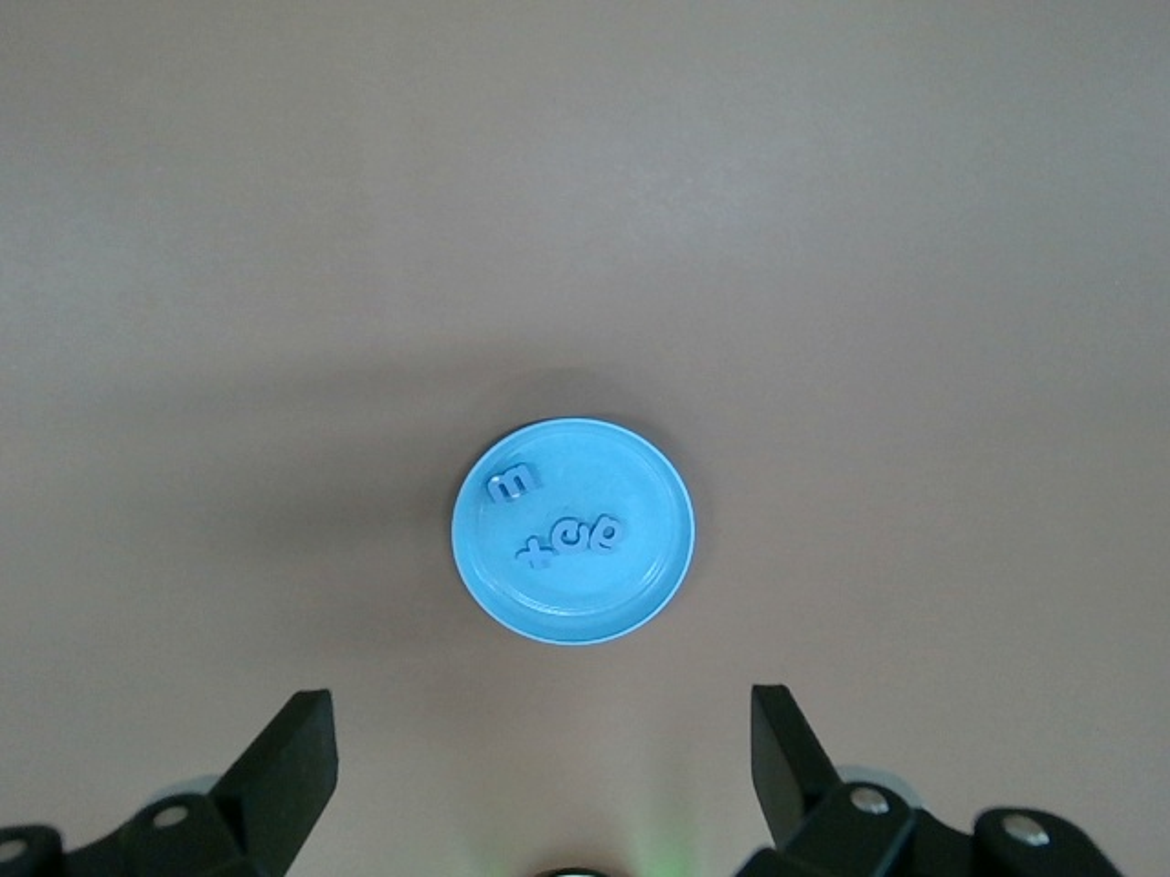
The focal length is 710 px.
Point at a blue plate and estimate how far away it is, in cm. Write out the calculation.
Location: (574, 516)
Edge pixels: (452, 531), (693, 531)
Size in pixels = 693 - 452 = 241 px
Real size ≈ 19.7 cm
Depth = focal length × real size / size in pixels = 710 × 19.7 / 241 = 58.0 cm
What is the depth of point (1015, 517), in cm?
61.0
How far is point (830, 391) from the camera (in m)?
0.579
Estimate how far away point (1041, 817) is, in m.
0.095
